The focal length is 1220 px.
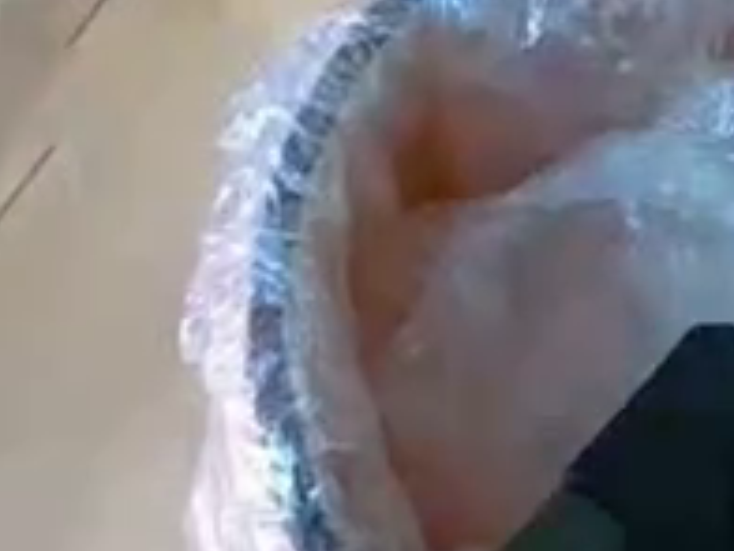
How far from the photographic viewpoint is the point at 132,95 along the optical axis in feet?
0.789

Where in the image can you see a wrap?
(694,245)

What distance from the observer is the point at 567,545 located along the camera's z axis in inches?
2.60

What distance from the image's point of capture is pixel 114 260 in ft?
0.753

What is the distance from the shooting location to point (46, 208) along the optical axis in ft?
0.762

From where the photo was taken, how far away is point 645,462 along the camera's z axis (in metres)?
0.075

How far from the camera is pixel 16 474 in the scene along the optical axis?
217 millimetres

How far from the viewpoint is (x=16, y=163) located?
0.235 m

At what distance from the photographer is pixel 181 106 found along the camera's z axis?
0.240 m
